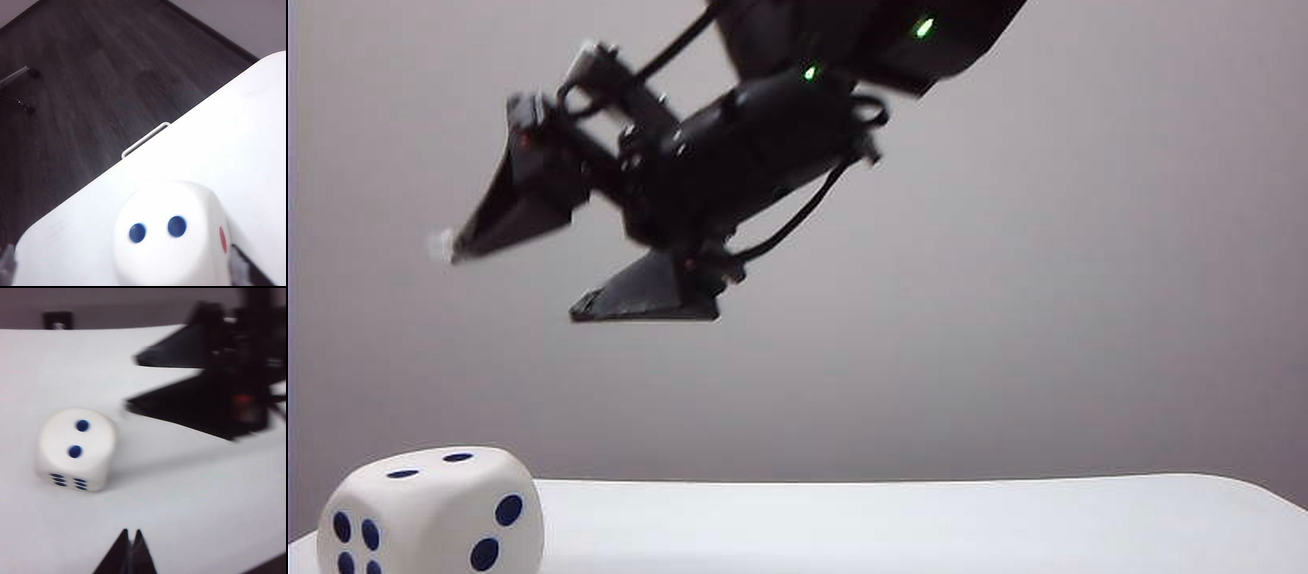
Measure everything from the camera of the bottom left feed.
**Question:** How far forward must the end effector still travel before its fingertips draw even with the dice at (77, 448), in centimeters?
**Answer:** 18.4 cm

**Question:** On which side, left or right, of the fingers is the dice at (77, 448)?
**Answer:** left

